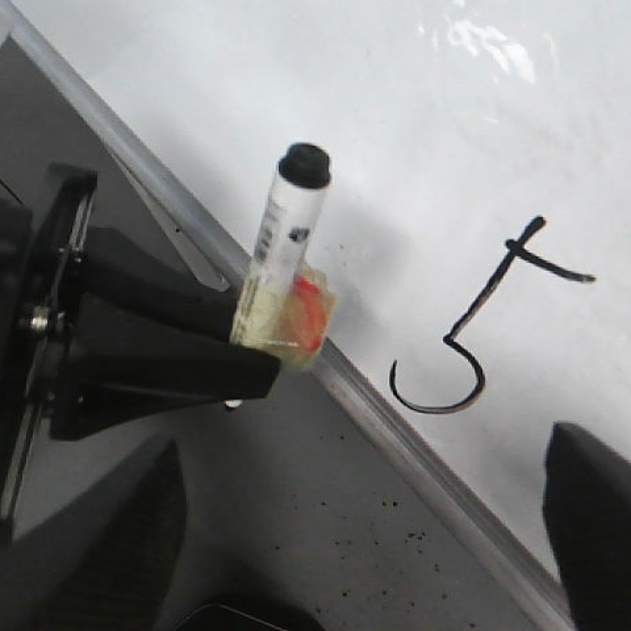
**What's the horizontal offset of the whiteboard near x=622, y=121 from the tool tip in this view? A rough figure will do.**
The horizontal offset in the image from the tool tip to the whiteboard near x=622, y=121 is 8 centimetres right.

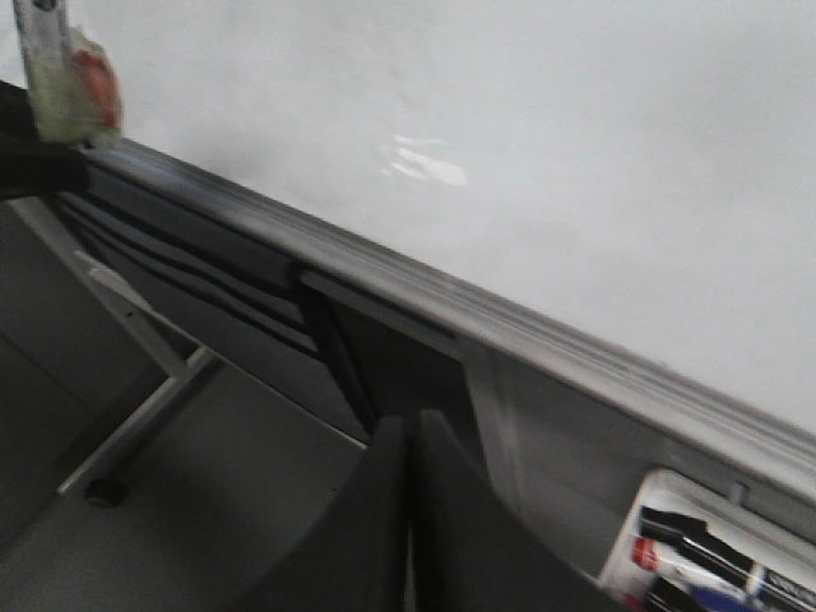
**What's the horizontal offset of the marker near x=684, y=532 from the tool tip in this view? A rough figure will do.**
The horizontal offset in the image from the tool tip to the marker near x=684, y=532 is 14 centimetres right.

